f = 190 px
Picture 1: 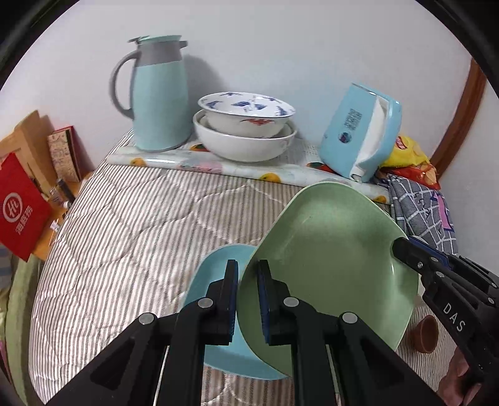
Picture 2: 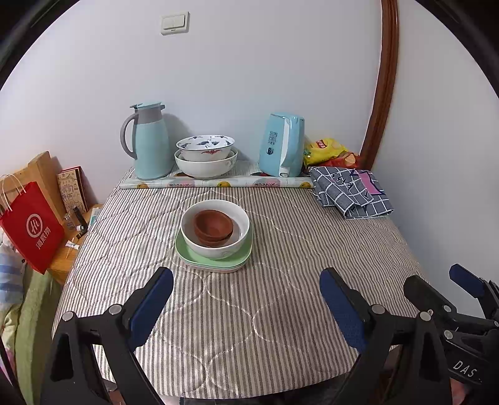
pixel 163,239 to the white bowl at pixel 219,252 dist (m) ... 0.163
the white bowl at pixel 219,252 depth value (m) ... 0.297
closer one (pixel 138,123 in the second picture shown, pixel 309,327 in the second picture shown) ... pixel 309,327 in the second picture shown
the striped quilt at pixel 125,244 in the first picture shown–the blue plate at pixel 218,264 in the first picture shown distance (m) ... 0.142
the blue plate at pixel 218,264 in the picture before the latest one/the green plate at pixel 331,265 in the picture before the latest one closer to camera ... green plate
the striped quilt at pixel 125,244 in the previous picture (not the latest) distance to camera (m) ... 0.230
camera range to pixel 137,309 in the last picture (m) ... 0.068
